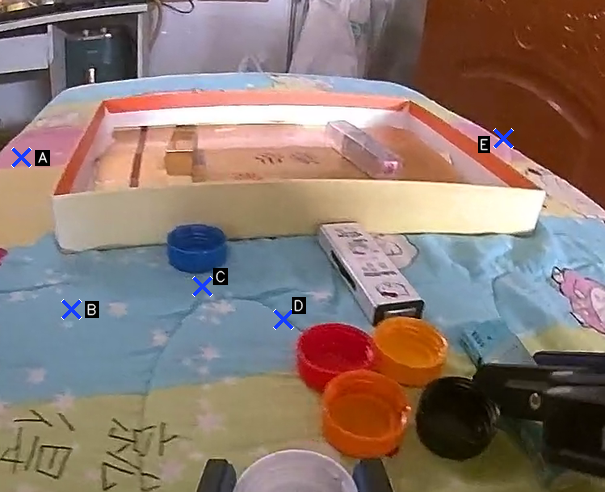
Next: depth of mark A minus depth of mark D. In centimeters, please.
16.1 centimeters.
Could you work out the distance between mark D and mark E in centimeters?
85.0 centimeters.
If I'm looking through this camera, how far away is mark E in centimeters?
91.7 centimeters.
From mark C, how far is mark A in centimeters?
26.1 centimeters.
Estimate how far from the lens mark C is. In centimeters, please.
22.9 centimeters.
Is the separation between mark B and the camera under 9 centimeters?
No.
